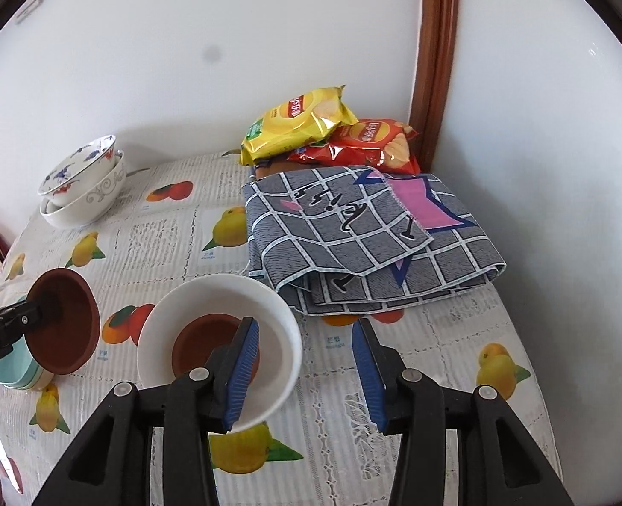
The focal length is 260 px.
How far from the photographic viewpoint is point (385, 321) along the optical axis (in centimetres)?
23.6

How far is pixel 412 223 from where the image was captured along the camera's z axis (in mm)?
273

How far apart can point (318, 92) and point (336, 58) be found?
134 mm

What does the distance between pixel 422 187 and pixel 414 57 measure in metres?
0.335

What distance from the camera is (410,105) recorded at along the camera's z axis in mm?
481

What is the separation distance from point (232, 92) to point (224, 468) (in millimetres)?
531

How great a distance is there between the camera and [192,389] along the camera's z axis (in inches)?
2.61

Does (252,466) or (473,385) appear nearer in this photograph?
(252,466)

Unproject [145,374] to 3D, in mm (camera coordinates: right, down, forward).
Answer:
(-116, 84, 143)

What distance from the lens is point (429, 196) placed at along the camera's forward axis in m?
0.293

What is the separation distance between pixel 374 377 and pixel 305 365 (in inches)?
5.77

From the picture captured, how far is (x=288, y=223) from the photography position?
24.6cm

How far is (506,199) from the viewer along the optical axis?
1.106 feet

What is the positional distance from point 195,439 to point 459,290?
26.5 cm

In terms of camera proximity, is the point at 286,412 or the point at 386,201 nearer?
the point at 286,412

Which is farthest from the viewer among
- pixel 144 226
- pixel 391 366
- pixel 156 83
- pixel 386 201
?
pixel 156 83

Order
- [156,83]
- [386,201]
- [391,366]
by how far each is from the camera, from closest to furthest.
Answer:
[391,366], [386,201], [156,83]

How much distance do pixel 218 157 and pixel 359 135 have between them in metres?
0.257

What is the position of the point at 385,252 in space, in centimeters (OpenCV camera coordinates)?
(7.4, -0.1, 25.4)

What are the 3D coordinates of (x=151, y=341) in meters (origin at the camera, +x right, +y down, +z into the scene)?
(-0.120, 0.065, 0.163)

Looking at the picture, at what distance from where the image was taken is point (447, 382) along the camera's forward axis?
0.632 feet

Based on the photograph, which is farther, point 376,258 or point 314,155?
point 314,155

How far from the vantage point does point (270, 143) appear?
0.359 m
